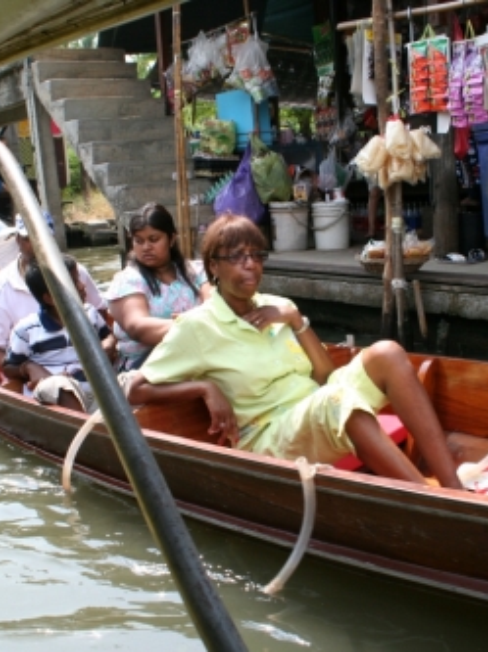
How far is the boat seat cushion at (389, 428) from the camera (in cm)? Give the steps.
Endpoints: (396, 415), (345, 470)
Physical size ≈ 29.9 cm
Size in the image = √((396 − 345)² + (470 − 415)²) = 75 px
Focal length ≈ 890 px
Depth = focal length × physical size / size in the image = 890 × 29.9 / 75 = 354.8 cm
